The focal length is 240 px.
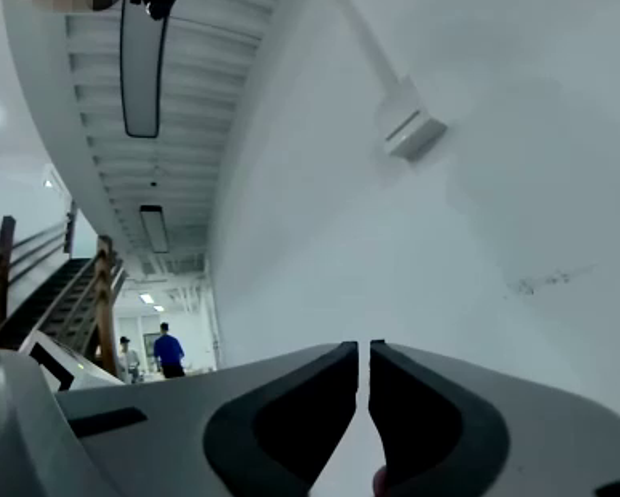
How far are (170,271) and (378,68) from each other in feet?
16.438

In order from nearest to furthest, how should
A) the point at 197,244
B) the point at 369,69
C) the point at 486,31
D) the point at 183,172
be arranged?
1. the point at 486,31
2. the point at 369,69
3. the point at 183,172
4. the point at 197,244

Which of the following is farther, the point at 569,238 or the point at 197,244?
the point at 197,244

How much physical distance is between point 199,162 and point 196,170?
13.7 cm

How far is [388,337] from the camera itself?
15.85 inches

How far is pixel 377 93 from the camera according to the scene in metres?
0.378

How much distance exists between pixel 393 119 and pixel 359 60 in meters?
0.246

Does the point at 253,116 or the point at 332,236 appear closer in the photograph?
the point at 332,236

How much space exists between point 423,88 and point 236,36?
148.0 centimetres

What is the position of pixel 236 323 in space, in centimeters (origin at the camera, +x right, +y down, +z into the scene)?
(-52.8, 52.8, 174.2)

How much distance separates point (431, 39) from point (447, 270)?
355 mm

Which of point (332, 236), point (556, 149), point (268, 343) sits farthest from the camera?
point (268, 343)

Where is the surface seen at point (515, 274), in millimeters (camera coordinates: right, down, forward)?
(222, 37, 210)

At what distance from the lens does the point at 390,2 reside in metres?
0.316

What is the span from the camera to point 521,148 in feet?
0.606

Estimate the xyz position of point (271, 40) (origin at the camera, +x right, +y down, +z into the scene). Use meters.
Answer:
(-0.246, -1.023, 0.984)

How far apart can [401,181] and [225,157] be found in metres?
2.001

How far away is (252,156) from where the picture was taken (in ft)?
3.814

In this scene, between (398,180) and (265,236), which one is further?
(265,236)

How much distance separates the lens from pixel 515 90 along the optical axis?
6.90 inches

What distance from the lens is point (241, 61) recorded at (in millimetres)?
1316

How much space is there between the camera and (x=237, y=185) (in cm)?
148.5

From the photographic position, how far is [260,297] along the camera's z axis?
3.665 ft
